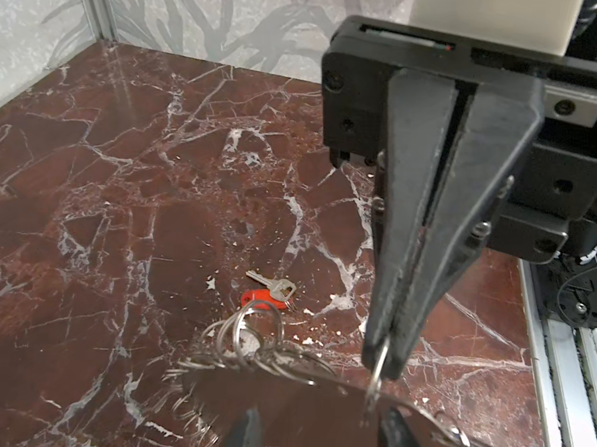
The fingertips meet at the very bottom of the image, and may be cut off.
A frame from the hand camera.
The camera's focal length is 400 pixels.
Give me the range from the camera to the silver key at pixel <281, 286>. Answer in centimeters.
39.9

how far sideways is the silver key at pixel <281, 286> from the tool tip
Answer in centimeters.
left by 3.5

